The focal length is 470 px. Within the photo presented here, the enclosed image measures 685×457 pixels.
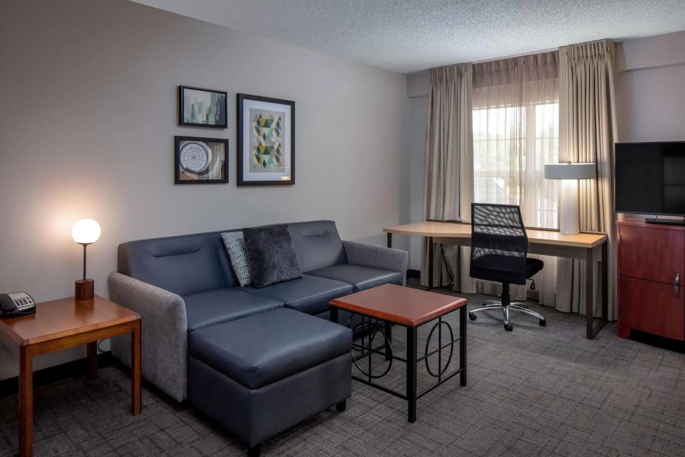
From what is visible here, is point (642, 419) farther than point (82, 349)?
No

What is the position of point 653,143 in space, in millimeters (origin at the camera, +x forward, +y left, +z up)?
(3635, -2391, 650)

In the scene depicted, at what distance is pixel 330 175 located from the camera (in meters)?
4.63

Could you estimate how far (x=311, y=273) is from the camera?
155 inches

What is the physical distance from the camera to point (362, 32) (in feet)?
12.3

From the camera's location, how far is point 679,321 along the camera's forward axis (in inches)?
133

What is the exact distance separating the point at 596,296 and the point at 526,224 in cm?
92

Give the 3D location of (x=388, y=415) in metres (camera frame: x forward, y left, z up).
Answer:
(2.51, -0.24, -0.99)

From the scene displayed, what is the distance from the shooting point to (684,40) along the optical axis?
3.75m

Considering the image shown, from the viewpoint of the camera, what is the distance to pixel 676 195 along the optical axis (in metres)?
3.55

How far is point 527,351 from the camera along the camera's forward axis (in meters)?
3.44

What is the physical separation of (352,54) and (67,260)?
3.00 meters

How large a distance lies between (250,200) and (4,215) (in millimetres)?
1709

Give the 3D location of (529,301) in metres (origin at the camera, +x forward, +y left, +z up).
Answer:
(4.78, -1.88, -0.74)

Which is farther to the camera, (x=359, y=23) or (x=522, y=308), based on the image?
(x=522, y=308)

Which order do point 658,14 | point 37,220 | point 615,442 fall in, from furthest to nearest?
point 658,14, point 37,220, point 615,442

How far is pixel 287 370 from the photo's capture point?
2223 mm

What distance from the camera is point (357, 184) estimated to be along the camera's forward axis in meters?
4.94

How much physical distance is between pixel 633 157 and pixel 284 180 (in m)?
2.85

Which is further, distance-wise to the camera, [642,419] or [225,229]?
[225,229]

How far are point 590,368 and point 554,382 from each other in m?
0.39

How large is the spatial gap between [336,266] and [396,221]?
61.4 inches

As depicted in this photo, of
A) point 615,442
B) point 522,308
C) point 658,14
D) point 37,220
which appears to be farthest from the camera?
point 522,308
